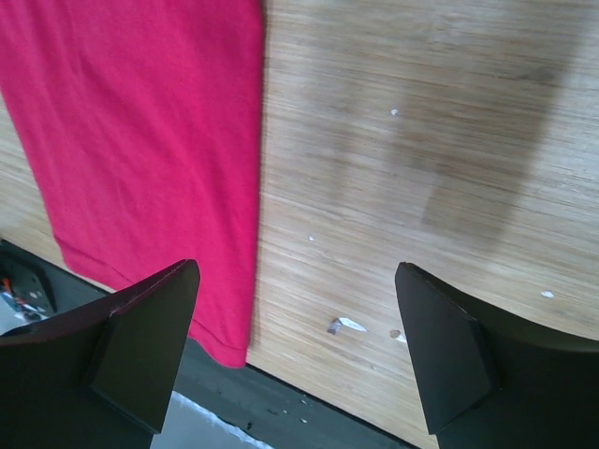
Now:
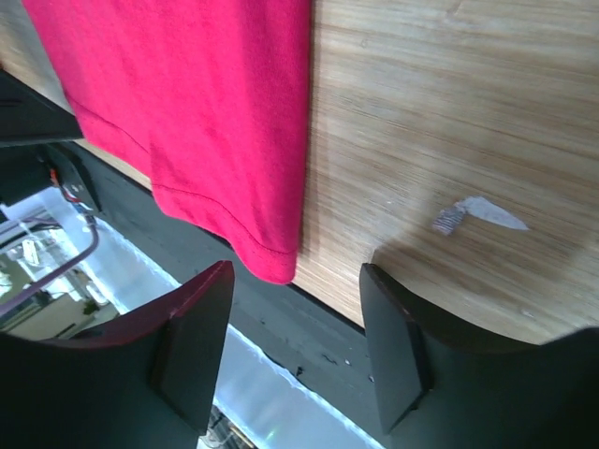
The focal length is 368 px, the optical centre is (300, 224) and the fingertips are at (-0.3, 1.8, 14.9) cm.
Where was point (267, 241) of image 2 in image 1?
[229, 343]
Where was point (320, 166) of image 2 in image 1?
[263, 297]
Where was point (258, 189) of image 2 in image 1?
[224, 314]
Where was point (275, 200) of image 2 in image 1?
[235, 320]
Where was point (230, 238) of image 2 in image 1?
[200, 339]
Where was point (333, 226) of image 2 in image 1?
[274, 328]
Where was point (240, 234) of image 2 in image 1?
[208, 337]
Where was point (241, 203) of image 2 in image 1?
[210, 320]
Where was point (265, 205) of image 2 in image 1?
[228, 323]
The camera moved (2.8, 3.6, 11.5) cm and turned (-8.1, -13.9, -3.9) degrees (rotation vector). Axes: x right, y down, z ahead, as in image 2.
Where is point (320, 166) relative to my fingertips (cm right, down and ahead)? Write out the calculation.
In image 1: (263, 297)
Lens distortion: small
Without the rotation = (263, 297) rotated by (8.1, 13.9, 3.9) degrees = (350, 244)
Parallax in y = 244 - 166 = 78 px
Pixels from centre = 244 - 224 = 20 px
Depth = (focal length * move down - pixels from centre * move ahead) / parallax = (368 * 3.6 - 20 * 11.5) / 78 = (1324.8 - 230) / 78 = 1094.8 / 78 = 14.0 cm
Right of the camera = (x - centre x) * depth / focal length = (320 - 300) * 14.0 / 368 = 0.8 cm
Down from the camera = (y - centre y) * depth / focal length = (166 - 224) * 14.0 / 368 = -2.2 cm
Offset = (right, down, depth) - fingertips = (0.8, -2.2, 14.0) - (-0.3, 1.8, 14.9) = (1.1, -4.0, -0.9) cm
Would the fingertips close on that exact spot? no
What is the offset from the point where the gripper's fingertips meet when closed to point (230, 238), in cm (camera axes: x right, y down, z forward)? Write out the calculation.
In image 1: (200, 339)
Lens distortion: small
Without the rotation = (200, 339) rotated by (8.1, 13.9, 3.9) degrees = (288, 277)
Parallax in x = 288 - 230 = 58 px
Pixels from centre = 288 - 300 = -12 px
Depth = (focal length * move right - pixels from centre * move ahead) / parallax = (368 * 2.8 - (-12) * 11.5) / 58 = (1030.4 - (-138)) / 58 = 1168.4 / 58 = 20.1 cm
Right of the camera = (x - centre x) * depth / focal length = (230 - 300) * 20.1 / 368 = -3.8 cm
Down from the camera = (y - centre y) * depth / focal length = (238 - 224) * 20.1 / 368 = 0.8 cm
Offset = (right, down, depth) - fingertips = (-3.8, 0.8, 20.1) - (-0.3, 1.8, 14.9) = (-3.5, -1.0, 5.2) cm
Would the fingertips close on that exact spot? no
